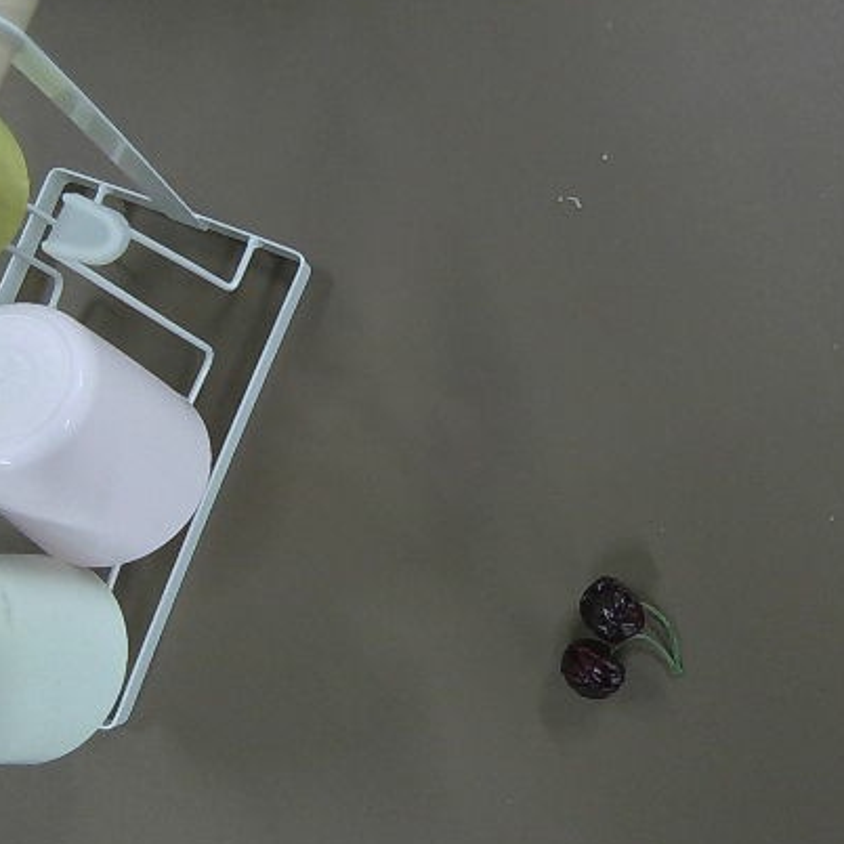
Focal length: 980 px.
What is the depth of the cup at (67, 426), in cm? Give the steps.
Actual size ≈ 6.2 cm
Edge pixels: (3, 513), (122, 353)
Size in the image = √((122 − 3)² + (513 − 353)²) = 199 px
Depth = focal length × actual size / size in the image = 980 × 6.2 / 199 = 30.5 cm
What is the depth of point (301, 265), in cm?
44.8
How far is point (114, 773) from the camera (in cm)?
42.6
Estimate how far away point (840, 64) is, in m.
0.462
